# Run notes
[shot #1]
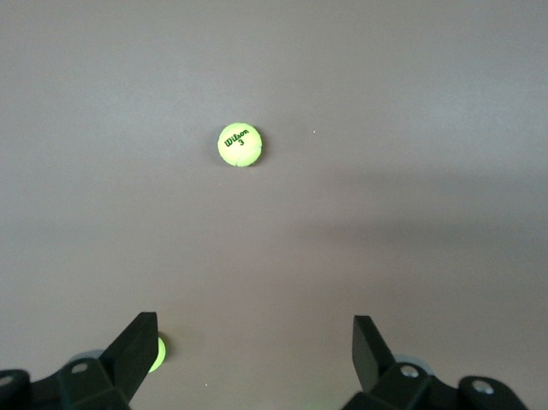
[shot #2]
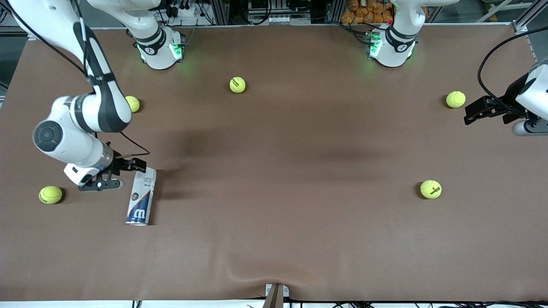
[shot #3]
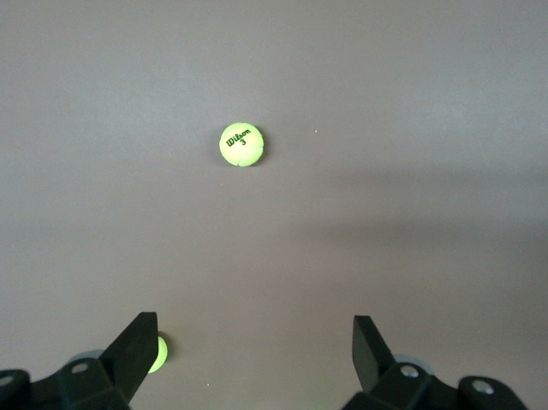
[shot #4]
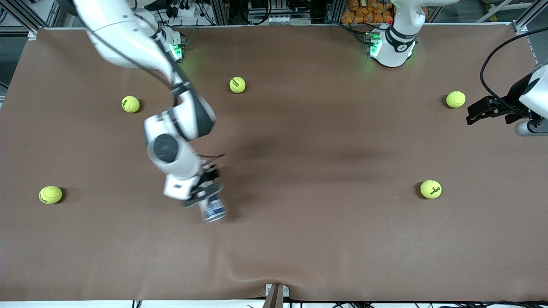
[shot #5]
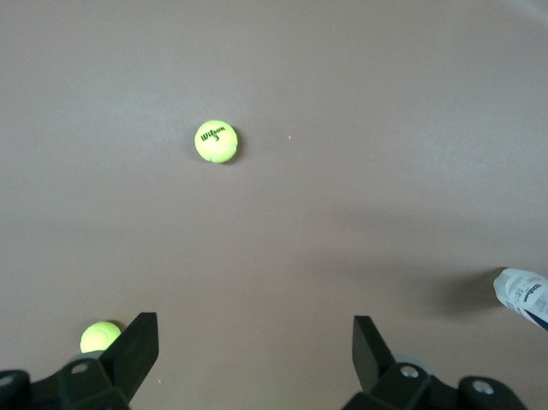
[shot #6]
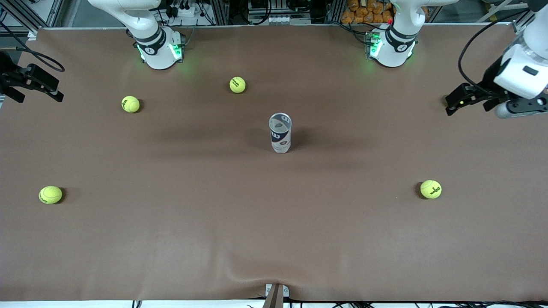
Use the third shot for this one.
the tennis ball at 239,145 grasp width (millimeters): 70
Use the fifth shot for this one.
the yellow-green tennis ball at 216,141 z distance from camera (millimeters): 517
